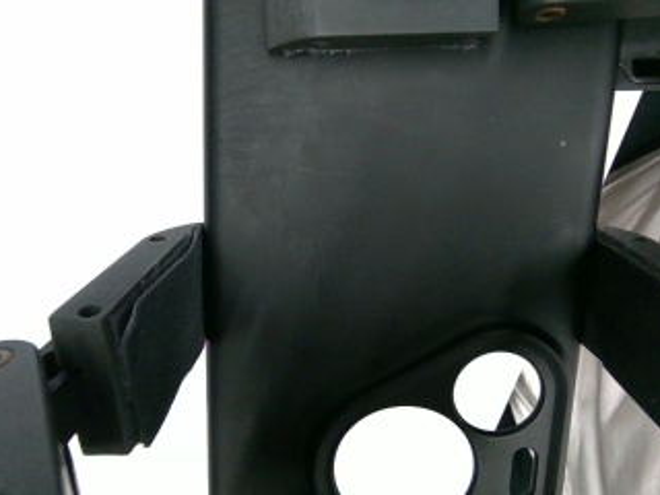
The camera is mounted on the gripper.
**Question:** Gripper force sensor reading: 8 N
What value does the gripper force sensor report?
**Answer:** 8 N

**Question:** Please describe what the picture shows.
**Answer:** The picture shows a flat black item with cutouts near its lower end, positioned between two black gripper fingers, with a bright white background and pale, wrinkled fabric at the right.

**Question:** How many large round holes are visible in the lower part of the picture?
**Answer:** Two large round holes are visible.

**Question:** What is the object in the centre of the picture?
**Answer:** It appears to be a black phone case.

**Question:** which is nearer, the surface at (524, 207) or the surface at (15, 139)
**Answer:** The surface at (524, 207) is nearer.

